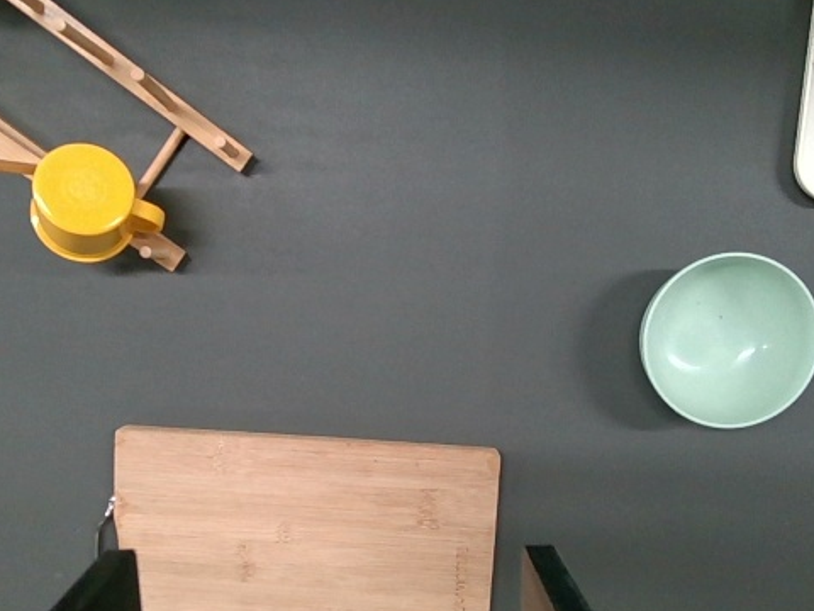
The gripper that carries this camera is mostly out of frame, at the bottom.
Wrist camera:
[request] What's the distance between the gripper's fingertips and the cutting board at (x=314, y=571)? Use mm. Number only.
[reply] 427
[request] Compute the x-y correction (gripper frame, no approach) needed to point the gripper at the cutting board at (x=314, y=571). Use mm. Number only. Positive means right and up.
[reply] -42, -170
